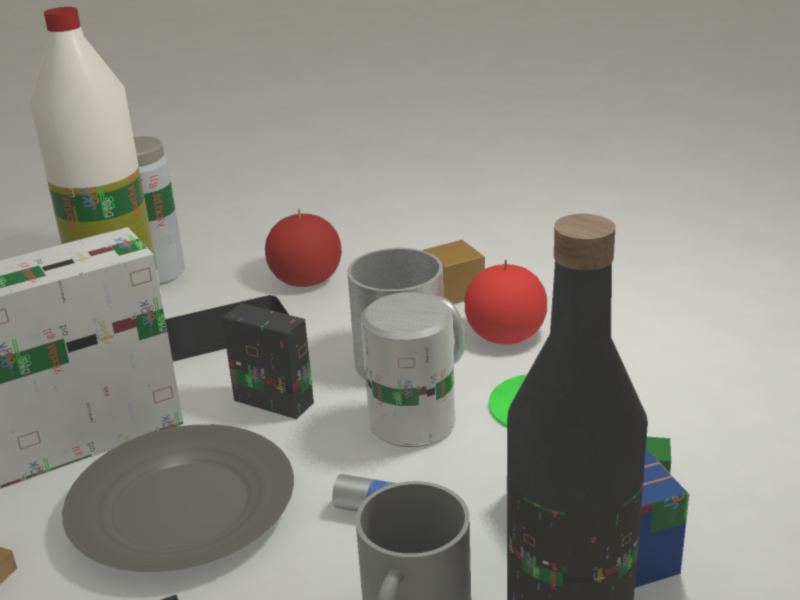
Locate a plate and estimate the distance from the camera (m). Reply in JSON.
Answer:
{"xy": [178, 498], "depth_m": 0.813}

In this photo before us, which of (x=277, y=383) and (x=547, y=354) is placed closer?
(x=547, y=354)

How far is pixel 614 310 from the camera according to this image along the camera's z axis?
3.432ft

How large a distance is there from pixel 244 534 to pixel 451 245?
433 millimetres

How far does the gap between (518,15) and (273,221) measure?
1045mm

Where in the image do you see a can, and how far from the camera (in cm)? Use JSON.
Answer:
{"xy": [409, 368], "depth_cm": 82.1}

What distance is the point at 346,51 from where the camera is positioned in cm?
194.1

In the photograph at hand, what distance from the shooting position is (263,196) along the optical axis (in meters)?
1.35

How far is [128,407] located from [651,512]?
0.44m

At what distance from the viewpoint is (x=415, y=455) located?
0.85 metres

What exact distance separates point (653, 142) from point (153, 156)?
717mm

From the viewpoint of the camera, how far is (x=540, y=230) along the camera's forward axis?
3.998 ft

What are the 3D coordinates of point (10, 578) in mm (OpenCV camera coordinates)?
(-280, 200, 749)

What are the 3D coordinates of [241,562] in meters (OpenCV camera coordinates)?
(-0.114, 0.189, 0.752)

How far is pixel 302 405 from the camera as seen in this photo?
2.981 feet

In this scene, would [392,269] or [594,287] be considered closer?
[594,287]

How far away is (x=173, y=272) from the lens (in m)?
1.14

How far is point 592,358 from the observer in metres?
0.53

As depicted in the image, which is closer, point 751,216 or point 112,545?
point 112,545
